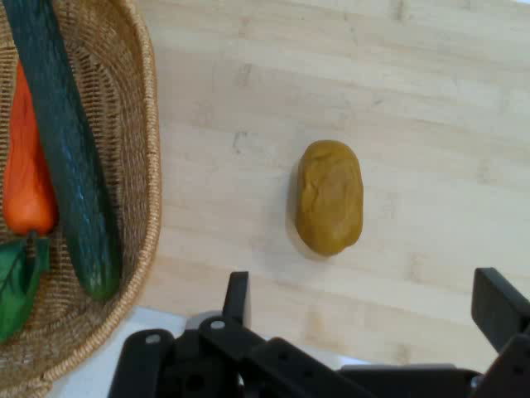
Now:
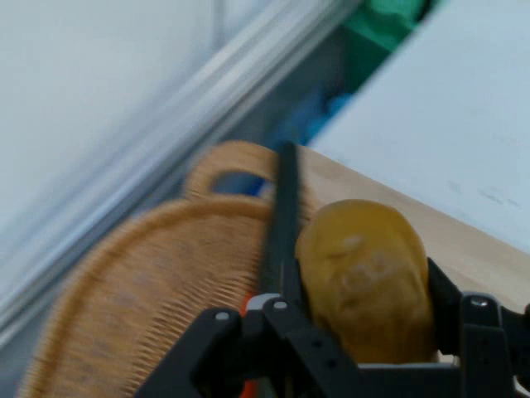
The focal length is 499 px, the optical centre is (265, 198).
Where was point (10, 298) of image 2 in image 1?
out of view
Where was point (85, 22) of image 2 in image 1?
out of view
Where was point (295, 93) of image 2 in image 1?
out of view
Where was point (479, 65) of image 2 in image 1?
out of view
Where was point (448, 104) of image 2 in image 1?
out of view
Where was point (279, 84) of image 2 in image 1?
out of view
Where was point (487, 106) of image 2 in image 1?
out of view
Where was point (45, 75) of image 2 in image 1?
out of view
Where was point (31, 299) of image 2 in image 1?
out of view
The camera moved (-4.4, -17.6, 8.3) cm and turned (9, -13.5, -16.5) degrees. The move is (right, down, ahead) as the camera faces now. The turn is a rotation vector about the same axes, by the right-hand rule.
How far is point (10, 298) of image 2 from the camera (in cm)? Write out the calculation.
In image 1: out of view, so can't triangulate
Depth by eye: about 54.7 cm
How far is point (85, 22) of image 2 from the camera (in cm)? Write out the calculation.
In image 1: out of view, so can't triangulate
Depth by eye: about 51.9 cm
